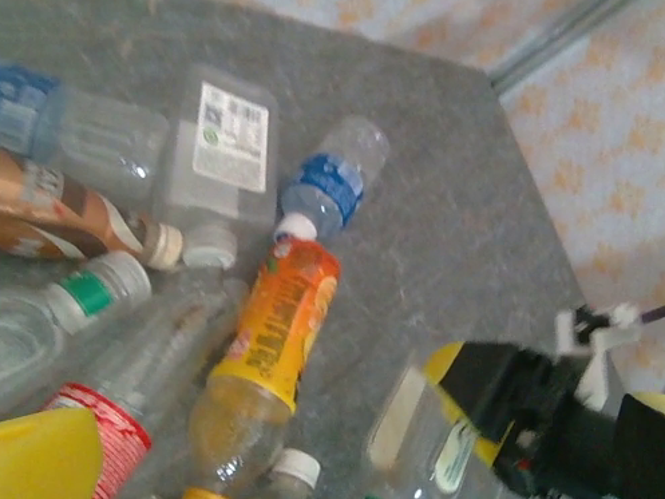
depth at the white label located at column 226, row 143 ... 41.2 cm
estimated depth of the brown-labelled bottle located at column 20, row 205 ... 30.3 cm
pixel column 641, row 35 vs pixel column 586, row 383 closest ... Pixel column 586, row 383
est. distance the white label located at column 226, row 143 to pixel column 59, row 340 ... 19.0 cm
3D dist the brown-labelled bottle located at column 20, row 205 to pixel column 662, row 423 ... 32.5 cm
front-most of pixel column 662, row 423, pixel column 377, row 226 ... Pixel column 662, row 423
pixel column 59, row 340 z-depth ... 29.4 cm
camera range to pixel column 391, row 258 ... 54.6 cm
